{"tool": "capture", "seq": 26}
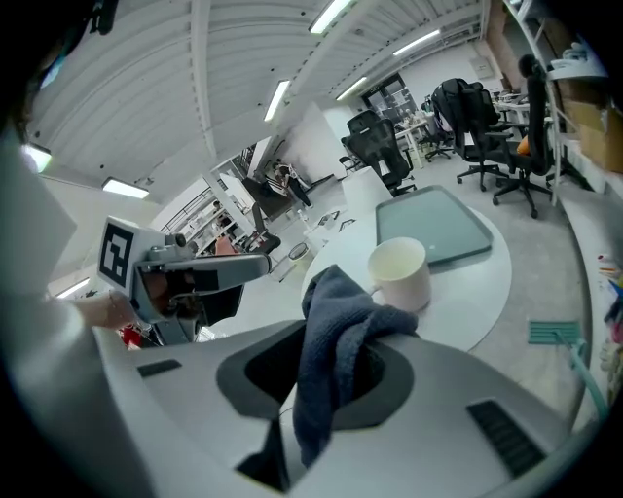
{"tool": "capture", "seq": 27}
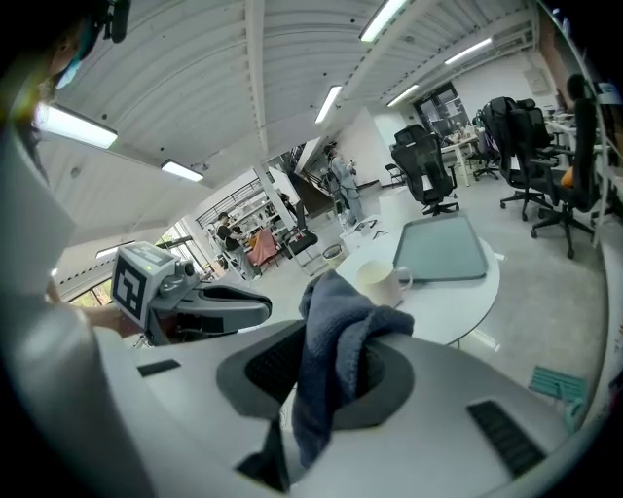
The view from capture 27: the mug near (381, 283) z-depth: 0.27 m
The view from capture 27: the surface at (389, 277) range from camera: 0.27 m
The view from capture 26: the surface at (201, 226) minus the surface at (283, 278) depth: 0.86 m
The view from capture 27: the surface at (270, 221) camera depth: 3.74 m
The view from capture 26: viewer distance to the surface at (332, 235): 1.07 m
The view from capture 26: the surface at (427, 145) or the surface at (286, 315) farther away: The surface at (427, 145)
